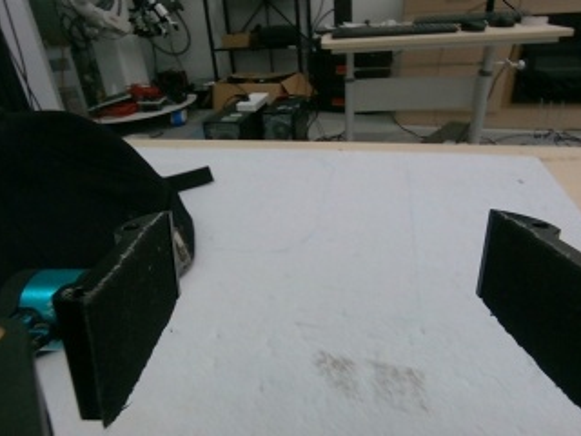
Next, the distance between the surface at (x=469, y=347) and the cap at (x=2, y=218). Report lengths in metres. Leave out the unit. 0.25
Which is the more distant of the cap at (x=2, y=218) and the surface at (x=540, y=406)? cap at (x=2, y=218)
Depth reading at the surface at (x=402, y=73), in metres? Leave out the unit. 2.47
Can you tell how far the surface at (x=71, y=66) is from the camera, in metres? Leave out the unit. 2.71
Taking depth into account, what's the distance between the surface at (x=540, y=406) and the surface at (x=402, y=73), in metres? Leave out the unit. 2.57
